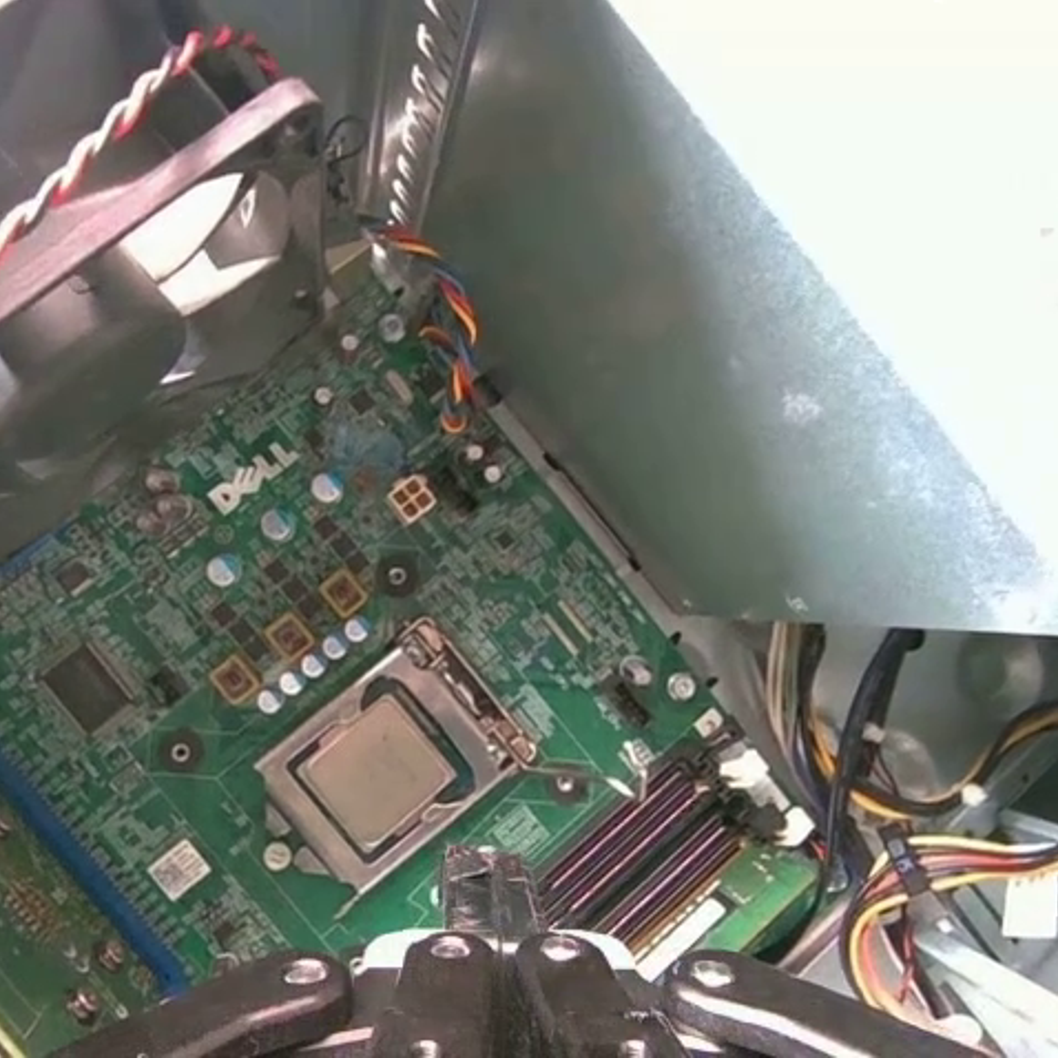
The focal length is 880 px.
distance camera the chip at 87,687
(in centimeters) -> The camera is 23.3 cm from the chip at 87,687.
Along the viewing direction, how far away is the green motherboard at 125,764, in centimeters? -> The camera is 23.4 cm from the green motherboard at 125,764.
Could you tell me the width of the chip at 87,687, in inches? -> 0.6 in, roughly.
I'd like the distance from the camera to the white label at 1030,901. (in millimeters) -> Depth: 223 mm.
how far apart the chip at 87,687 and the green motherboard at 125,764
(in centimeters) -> Close to 2.3 cm.
